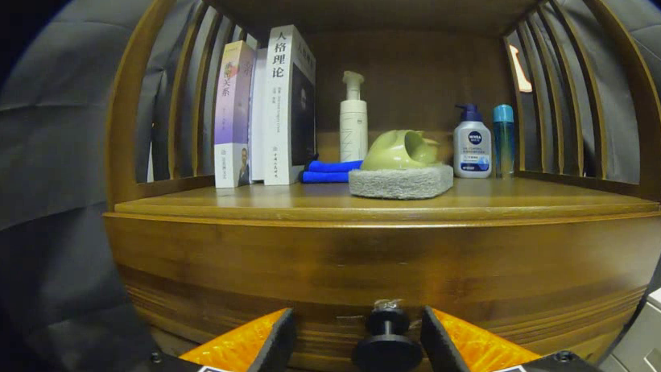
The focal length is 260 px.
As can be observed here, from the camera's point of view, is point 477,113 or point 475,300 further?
point 477,113

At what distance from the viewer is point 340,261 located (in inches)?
5.38

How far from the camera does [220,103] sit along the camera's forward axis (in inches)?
13.92

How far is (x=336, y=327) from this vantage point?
0.458ft

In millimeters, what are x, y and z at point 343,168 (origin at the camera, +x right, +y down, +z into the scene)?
(18, -29, 383)

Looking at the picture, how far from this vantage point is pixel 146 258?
0.561 feet

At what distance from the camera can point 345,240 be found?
0.135 meters

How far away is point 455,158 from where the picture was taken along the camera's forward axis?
0.429 meters

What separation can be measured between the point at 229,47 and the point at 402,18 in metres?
0.337

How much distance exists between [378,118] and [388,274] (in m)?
0.453

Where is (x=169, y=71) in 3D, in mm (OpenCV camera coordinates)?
(-576, -471, 709)

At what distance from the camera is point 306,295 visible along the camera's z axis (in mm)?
142

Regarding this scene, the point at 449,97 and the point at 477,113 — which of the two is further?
the point at 449,97

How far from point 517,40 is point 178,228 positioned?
64.5cm

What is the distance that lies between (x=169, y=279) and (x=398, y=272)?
170 millimetres

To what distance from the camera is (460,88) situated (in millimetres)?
484

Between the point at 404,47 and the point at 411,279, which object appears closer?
the point at 411,279
